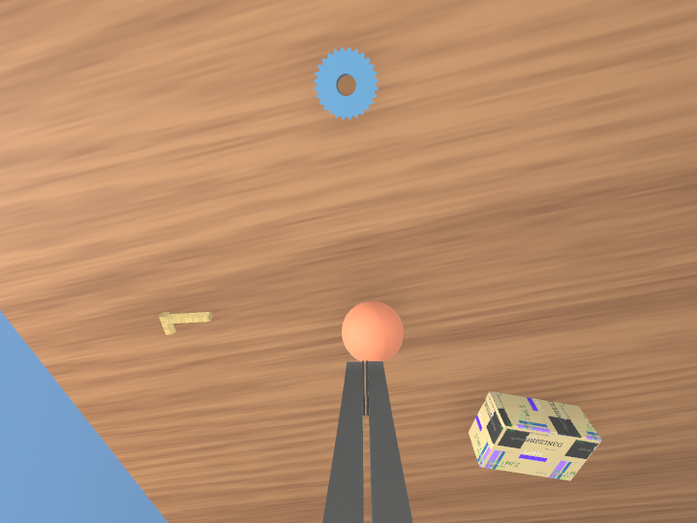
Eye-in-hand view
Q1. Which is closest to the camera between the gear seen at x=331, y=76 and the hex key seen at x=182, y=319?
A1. The gear.

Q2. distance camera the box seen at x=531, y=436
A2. 265 mm.

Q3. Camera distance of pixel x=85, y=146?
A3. 211 mm.

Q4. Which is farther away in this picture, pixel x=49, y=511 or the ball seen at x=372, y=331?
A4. Pixel x=49, y=511.

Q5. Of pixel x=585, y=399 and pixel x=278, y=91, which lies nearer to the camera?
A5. Pixel x=278, y=91.

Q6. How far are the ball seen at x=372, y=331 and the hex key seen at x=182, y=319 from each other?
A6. 144 mm.

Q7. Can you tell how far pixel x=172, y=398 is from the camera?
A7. 304 mm.

